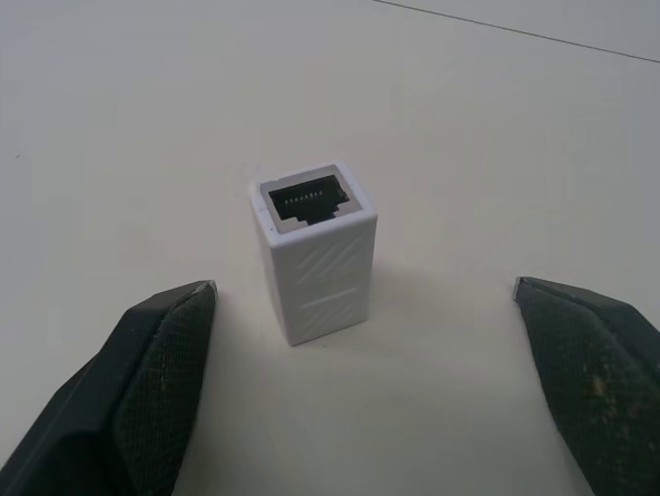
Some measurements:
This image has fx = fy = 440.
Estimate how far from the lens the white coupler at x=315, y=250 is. 0.080 m
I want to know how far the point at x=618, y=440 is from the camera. 0.063 m
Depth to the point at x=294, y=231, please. 0.077 m
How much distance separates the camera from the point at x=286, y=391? 0.092 m
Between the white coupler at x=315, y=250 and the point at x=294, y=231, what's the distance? 0.006 m
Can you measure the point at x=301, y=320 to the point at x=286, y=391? 0.016 m
